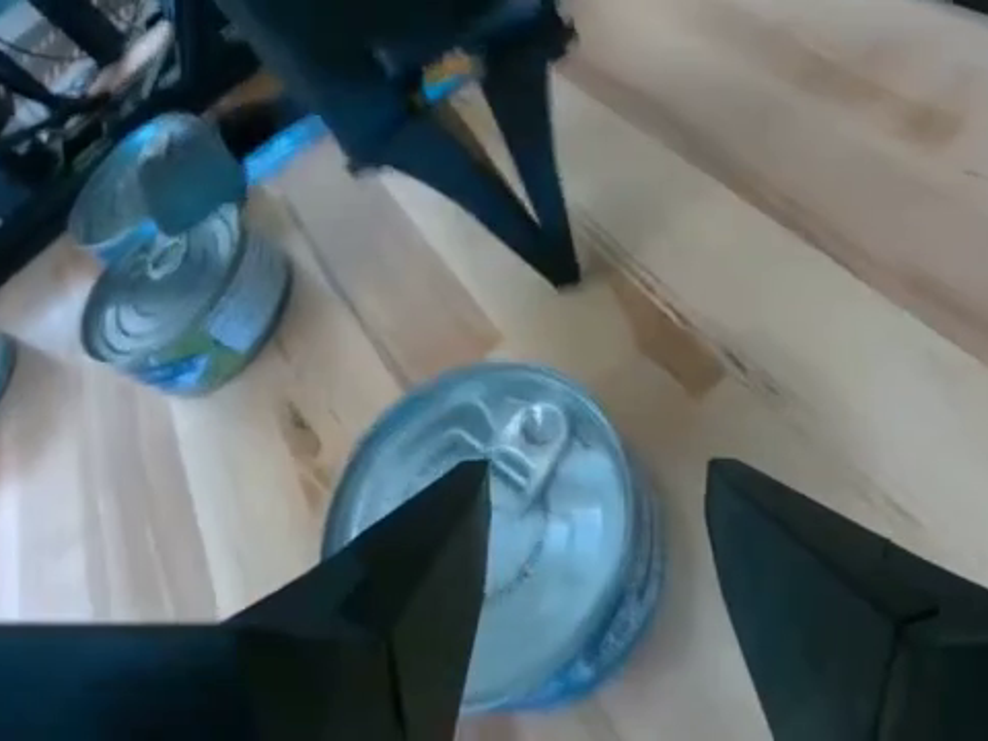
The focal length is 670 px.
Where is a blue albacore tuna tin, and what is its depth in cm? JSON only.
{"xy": [575, 554], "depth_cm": 14.8}
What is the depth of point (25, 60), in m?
0.490
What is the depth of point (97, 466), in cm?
28.6
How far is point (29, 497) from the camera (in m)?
0.296
